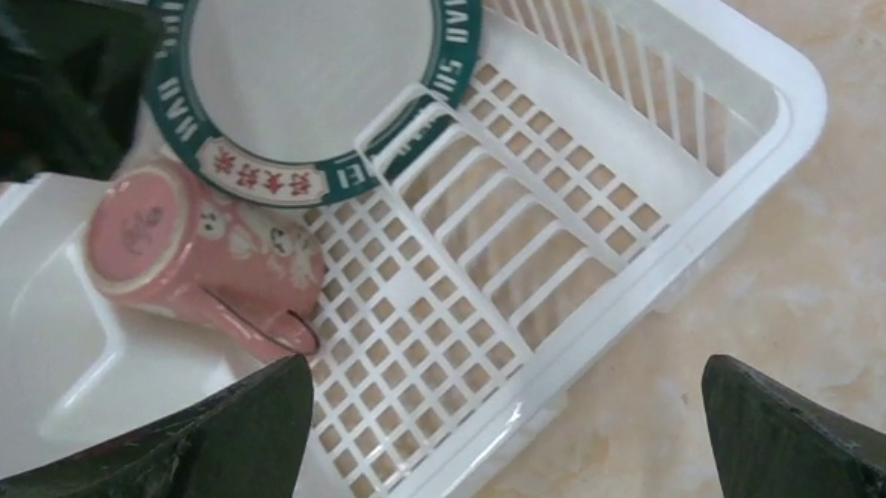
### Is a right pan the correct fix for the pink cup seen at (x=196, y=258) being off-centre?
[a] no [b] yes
a

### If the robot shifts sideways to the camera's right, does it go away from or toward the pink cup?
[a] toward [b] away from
b

